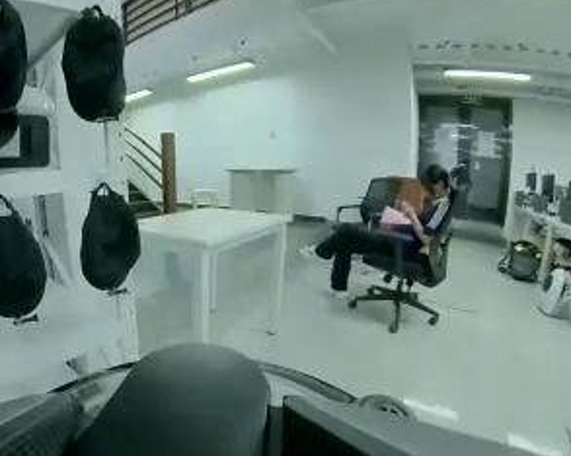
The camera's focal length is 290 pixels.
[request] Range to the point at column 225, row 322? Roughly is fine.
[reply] 7 ft.
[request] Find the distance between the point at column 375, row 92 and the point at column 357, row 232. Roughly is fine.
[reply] 8 ft.
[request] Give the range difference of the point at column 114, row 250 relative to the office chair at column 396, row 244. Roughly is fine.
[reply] -5 ft.
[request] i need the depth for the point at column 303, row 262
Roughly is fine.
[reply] 11 ft.
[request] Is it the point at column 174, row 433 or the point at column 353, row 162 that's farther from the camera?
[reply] The point at column 353, row 162.
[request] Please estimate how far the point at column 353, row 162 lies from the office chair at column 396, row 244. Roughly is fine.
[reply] 7 ft.
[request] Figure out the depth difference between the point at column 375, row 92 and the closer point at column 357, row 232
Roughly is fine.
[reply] 5 ft.
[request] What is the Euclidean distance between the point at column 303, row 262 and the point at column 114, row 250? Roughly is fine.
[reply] 10 ft.
